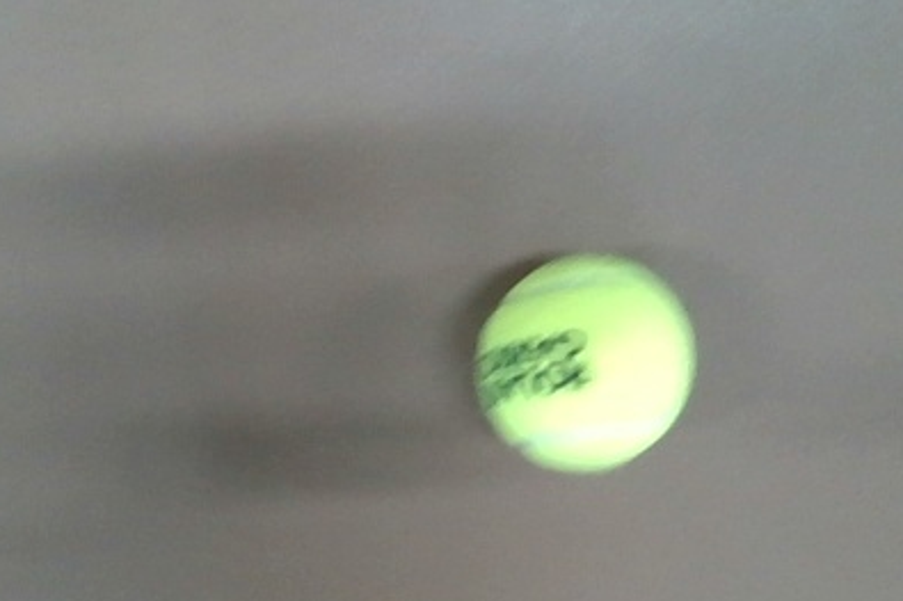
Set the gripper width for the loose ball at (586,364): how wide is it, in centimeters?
6.6
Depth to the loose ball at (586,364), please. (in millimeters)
260
